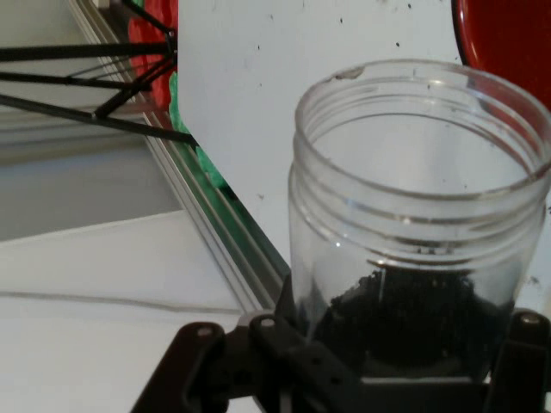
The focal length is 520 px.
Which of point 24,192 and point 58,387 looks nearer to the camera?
point 58,387

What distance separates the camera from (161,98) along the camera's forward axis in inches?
41.26

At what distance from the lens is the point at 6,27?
59.37 inches

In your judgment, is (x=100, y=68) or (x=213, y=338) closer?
(x=213, y=338)

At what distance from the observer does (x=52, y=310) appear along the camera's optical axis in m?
0.72

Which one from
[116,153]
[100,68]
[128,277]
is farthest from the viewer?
[100,68]

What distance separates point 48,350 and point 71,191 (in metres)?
0.35

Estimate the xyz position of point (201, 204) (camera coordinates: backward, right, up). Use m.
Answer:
(-0.843, -0.121, 0.003)

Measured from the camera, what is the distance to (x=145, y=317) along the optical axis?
73.6 cm

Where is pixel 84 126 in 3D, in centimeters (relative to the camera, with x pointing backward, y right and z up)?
(-104.2, -37.9, 15.8)

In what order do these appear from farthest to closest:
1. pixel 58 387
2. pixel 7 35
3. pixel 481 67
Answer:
pixel 7 35
pixel 58 387
pixel 481 67

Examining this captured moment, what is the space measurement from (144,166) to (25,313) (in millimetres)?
402

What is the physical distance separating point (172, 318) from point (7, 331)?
0.21 meters

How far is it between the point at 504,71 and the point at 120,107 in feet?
3.15

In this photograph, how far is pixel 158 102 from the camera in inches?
41.96

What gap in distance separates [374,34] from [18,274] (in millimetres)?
631

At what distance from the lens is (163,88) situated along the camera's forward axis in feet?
3.38

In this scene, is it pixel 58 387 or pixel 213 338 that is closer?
pixel 213 338

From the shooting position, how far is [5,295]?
0.73 meters

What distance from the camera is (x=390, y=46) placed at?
35.4 cm

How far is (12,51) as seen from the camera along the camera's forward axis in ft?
2.49

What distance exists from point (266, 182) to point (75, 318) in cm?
35.5

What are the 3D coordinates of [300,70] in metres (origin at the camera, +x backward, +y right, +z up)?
(-0.462, 0.021, 0.121)
